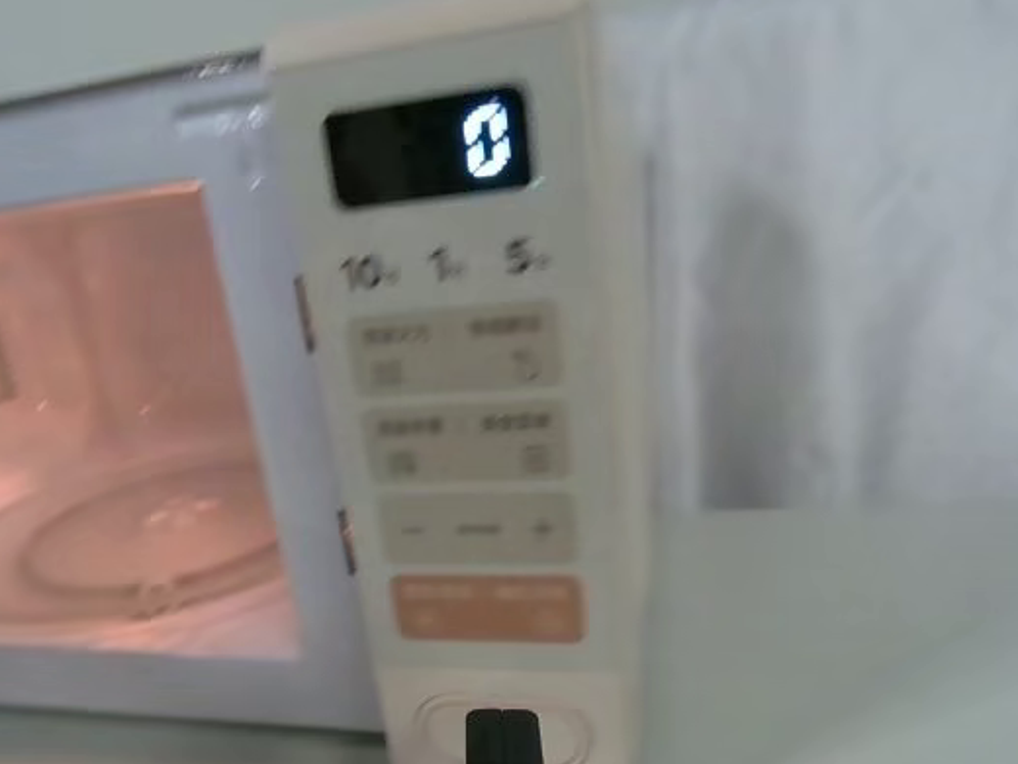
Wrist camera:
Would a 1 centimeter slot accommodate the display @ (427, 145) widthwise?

No

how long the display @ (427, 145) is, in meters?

0.05

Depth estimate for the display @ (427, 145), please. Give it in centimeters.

19

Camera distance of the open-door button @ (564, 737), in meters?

0.24

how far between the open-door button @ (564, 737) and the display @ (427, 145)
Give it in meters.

0.18

